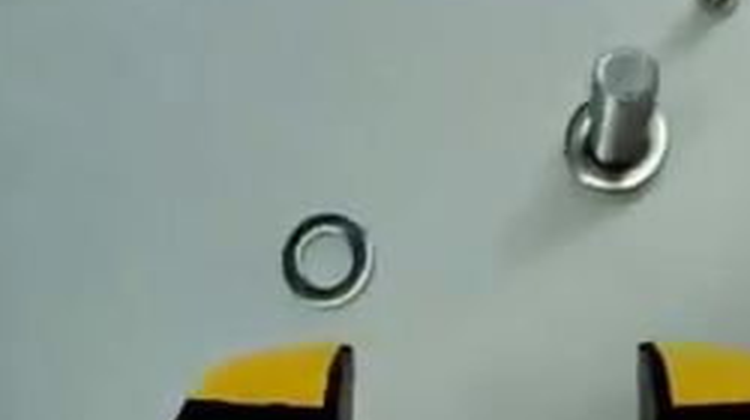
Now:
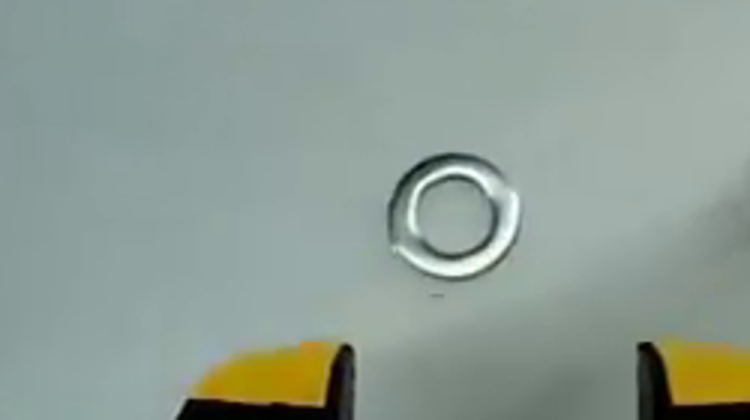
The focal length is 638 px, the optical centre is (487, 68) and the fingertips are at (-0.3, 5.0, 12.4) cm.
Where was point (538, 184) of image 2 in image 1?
[384, 221]
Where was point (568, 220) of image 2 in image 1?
[410, 246]
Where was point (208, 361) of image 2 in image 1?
[204, 367]
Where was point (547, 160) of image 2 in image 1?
[387, 204]
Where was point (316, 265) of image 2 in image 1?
[242, 315]
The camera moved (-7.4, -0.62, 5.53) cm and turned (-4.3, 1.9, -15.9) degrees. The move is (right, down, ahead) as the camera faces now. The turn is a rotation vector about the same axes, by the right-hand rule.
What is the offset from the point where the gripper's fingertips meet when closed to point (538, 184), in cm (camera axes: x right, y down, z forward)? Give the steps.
In image 1: (384, 221)
Lens distortion: small
With the camera's turn undone = (384, 221) rotated by (4.3, -1.9, 15.9) degrees = (333, 136)
Shift in x = 333 - 538 = -205 px
Pixels from centre = 333 - 487 = -154 px
Depth = (focal length × move right - pixels from centre × move ahead) / shift = (638 × (-7.4) - (-154) × 5.53) / (-205) = (-4721.2 - (-851.62)) / (-205) = -3869.58 / (-205) = 18.9 cm
Right of the camera = (x - centre x) × depth / focal length = (538 - 487) × 18.9 / 638 = 1.5 cm
Down from the camera = (y - centre y) × depth / focal length = (184 - 68) × 18.9 / 638 = 3.4 cm
Offset = (right, down, depth) - fingertips = (1.5, 3.4, 18.9) - (-0.3, 5.0, 12.4) = (1.8, -1.6, 6.5) cm
Is that point where the fingertips would close? no
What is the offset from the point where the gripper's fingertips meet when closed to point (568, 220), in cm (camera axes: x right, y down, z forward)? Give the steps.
In image 1: (410, 246)
Lens distortion: small
With the camera's turn undone = (410, 246) rotated by (4.3, -1.9, 15.9) degrees = (351, 167)
Shift in x = 351 - 568 = -217 px
Pixels from centre = 351 - 487 = -136 px
Depth = (focal length × move right - pixels from centre × move ahead) / shift = (638 × (-7.4) - (-136) × 5.53) / (-217) = (-4721.2 - (-752.08)) / (-217) = -3969.12 / (-217) = 18.3 cm
Right of the camera ≈ 2.4 cm
Down from the camera ≈ 4.5 cm
Offset = (right, down, depth) - fingertips = (2.4, 4.5, 18.3) - (-0.3, 5.0, 12.4) = (2.7, -0.5, 5.9) cm
Is that point where the fingertips would close? no
